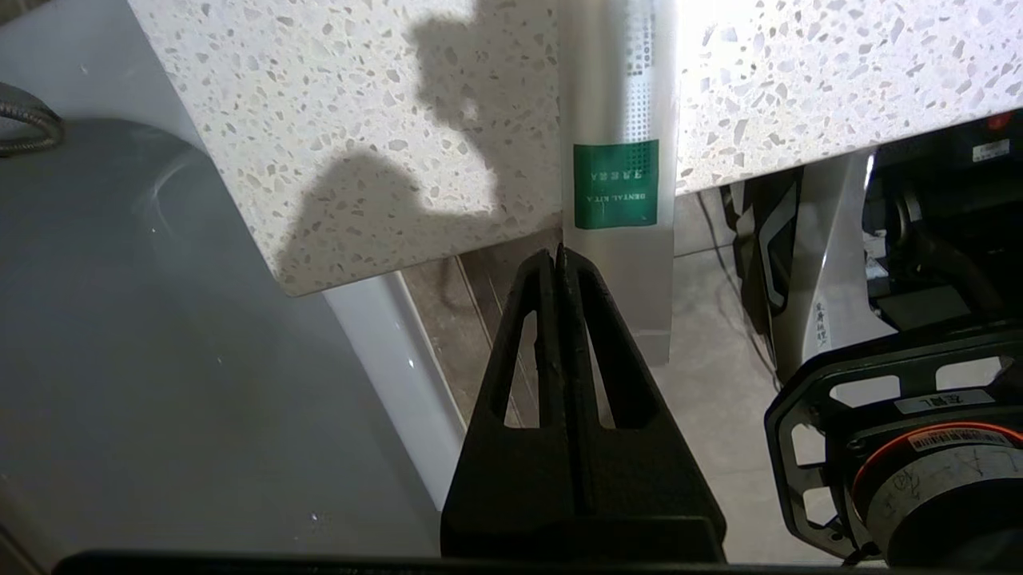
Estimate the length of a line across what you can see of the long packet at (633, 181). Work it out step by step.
Physical size ≈ 3.7 cm
Endpoints: (563, 182), (675, 181)
Size in the image = √((675 - 563)² + (182 - 181)²) = 112 px
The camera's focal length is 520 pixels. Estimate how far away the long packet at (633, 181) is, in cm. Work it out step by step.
Depth = focal length × physical size / size in the image = 520 × 3.7 / 112 = 17.2 cm
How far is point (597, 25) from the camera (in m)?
0.155
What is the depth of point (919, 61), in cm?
15.2
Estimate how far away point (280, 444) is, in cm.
112.2
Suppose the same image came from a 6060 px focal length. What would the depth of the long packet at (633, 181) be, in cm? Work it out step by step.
Depth = focal length × physical size / size in the image = 6060 × 3.7 / 112 = 200.2 cm
